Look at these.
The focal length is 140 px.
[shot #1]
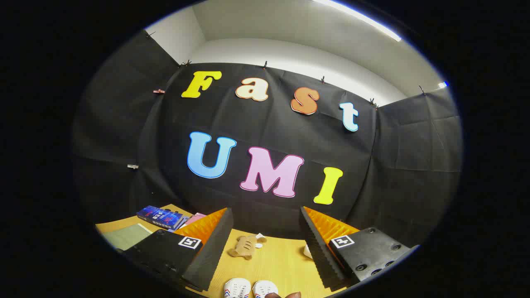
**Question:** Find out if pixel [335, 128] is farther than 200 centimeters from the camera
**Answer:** no

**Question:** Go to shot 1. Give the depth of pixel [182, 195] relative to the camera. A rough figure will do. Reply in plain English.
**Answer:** The distance from the camera to pixel [182, 195] is 83 centimeters.

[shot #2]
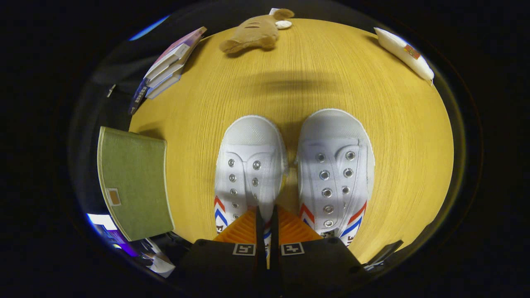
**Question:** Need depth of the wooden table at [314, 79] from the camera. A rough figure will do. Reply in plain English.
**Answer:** Measured from the camera, the wooden table at [314, 79] is 16 centimeters away.

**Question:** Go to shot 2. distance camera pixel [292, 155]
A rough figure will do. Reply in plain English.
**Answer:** The camera is separated from pixel [292, 155] by 17 centimeters.

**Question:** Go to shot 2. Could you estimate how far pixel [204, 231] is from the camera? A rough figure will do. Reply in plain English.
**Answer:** Pixel [204, 231] lies at roughly 21 centimeters from the camera.

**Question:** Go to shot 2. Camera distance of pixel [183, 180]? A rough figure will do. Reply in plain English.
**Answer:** The camera sees pixel [183, 180] at a depth of 22 centimeters.

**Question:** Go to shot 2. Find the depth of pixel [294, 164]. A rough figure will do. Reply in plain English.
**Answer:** In camera coordinates, pixel [294, 164] has a depth of 16 centimeters.

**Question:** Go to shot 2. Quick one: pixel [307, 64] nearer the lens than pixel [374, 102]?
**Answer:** no

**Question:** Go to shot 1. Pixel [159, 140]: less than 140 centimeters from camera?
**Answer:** yes

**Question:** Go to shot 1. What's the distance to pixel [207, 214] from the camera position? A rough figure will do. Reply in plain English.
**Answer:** The distance from the camera to pixel [207, 214] is 81 centimeters.

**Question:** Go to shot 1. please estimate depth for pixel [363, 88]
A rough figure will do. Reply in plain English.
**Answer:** Along the camera's viewing axis, pixel [363, 88] is 99 centimeters out.

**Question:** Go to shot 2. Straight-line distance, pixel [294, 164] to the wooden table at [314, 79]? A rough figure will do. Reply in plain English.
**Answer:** The vector from pixel [294, 164] to the wooden table at [314, 79] has a length of 15 centimeters.

